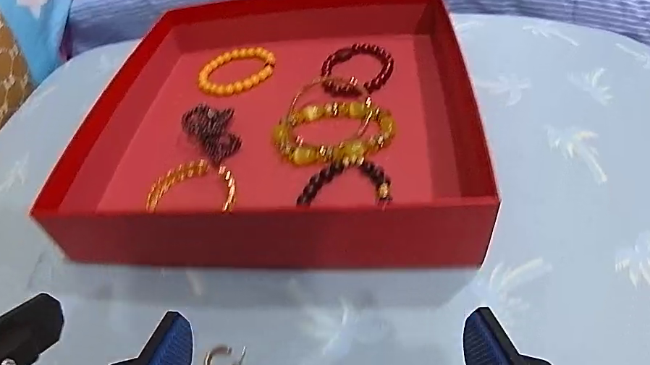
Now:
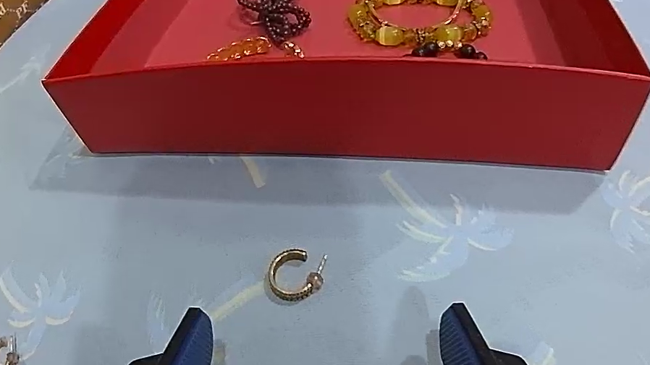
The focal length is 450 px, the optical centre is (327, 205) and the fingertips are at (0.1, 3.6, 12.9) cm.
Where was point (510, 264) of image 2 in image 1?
[384, 353]
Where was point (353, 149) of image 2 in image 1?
[269, 264]
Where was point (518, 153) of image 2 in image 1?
[395, 262]
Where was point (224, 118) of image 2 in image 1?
[167, 246]
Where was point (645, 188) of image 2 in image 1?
[516, 277]
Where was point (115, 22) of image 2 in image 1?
[79, 157]
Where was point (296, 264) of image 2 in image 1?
[223, 356]
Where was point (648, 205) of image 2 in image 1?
[516, 293]
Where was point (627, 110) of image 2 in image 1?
[482, 225]
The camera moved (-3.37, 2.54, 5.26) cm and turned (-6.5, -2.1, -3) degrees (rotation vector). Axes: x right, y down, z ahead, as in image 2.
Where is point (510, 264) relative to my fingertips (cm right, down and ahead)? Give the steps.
In image 1: (384, 353)
Lens distortion: too large to triangulate
Estimated depth ≈ 14.6 cm
Right of the camera ≈ 6.4 cm
Down from the camera ≈ 2.1 cm
Offset = (right, down, depth) − fingertips = (6.4, 2.1, 14.6) − (0.1, 3.6, 12.9) = (6.3, -1.5, 1.7) cm
Would closing now pinch that exact spot? no
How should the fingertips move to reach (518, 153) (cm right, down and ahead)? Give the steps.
In image 1: (395, 262)
Lens distortion: too large to triangulate
Estimated depth ≈ 16.2 cm
Right of the camera ≈ 7.4 cm
Down from the camera ≈ -2.0 cm
Offset = (right, down, depth) − fingertips = (7.4, -2.0, 16.2) − (0.1, 3.6, 12.9) = (7.3, -5.6, 3.3) cm
Would closing now pinch that exact spot? no
